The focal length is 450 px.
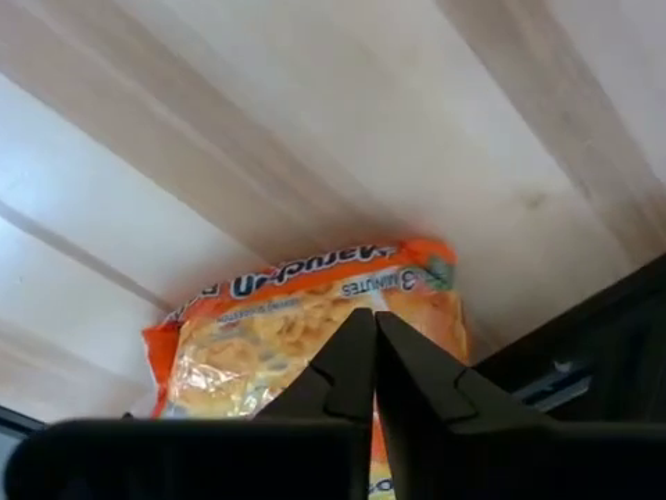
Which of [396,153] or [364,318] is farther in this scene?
[396,153]

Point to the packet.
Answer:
(311, 340)

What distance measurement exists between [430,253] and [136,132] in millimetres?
92

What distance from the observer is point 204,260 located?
0.153 m

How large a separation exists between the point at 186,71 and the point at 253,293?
6.6 centimetres

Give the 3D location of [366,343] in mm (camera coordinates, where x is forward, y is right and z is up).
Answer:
(84, 6, -17)

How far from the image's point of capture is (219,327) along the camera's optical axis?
0.138 metres

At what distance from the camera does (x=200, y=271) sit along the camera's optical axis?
0.509 ft

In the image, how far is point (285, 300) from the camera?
13.5 cm

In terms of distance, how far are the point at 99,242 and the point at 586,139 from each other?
0.154m

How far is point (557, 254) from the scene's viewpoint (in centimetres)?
15.6

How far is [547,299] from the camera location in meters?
0.168

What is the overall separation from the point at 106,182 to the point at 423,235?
10.0 cm

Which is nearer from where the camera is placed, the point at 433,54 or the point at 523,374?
the point at 433,54

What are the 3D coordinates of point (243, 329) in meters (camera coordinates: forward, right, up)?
(0.136, -0.027, -0.024)

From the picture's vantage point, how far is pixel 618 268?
0.160 m

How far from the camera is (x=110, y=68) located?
0.116m

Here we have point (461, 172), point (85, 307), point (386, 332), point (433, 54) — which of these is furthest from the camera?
point (85, 307)
